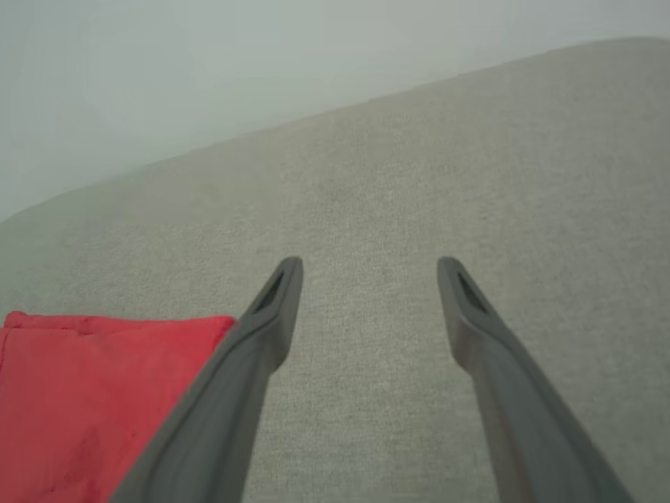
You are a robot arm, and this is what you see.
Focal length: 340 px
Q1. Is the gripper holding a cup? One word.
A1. No

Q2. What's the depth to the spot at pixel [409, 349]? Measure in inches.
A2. Around 7.9 inches

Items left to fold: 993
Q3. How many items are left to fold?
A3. 993 items

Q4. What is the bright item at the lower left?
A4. A piece of red fabric

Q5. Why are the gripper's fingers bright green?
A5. The gripper's fingers are grey, not bright green.

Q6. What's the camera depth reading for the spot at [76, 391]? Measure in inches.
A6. Around 9.5 inches

